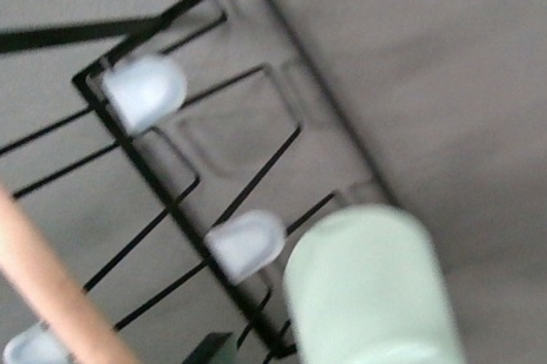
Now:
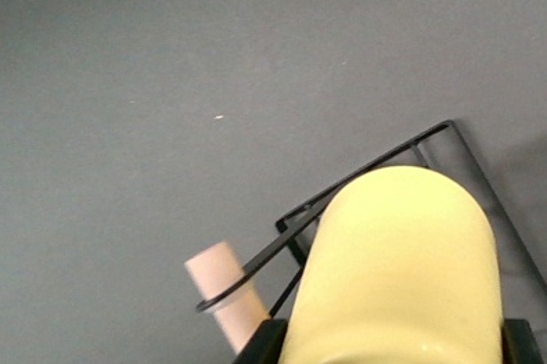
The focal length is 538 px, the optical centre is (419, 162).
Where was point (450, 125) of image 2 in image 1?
out of view
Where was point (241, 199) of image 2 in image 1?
[36, 57]
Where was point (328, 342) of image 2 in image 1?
moved
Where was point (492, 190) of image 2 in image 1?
[295, 39]
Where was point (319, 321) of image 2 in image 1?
moved
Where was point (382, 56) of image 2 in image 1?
out of view
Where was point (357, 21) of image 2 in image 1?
out of view
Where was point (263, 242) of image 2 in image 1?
[66, 104]
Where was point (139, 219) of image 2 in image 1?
out of view
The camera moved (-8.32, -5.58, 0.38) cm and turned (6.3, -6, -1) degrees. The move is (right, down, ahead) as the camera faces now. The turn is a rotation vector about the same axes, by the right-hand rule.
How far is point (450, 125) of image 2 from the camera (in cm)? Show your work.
In image 1: out of view, so can't triangulate
Estimated depth ≈ 32.3 cm
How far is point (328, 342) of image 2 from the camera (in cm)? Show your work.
In image 1: it moved, so can't triangulate
Estimated depth ≈ 11.8 cm
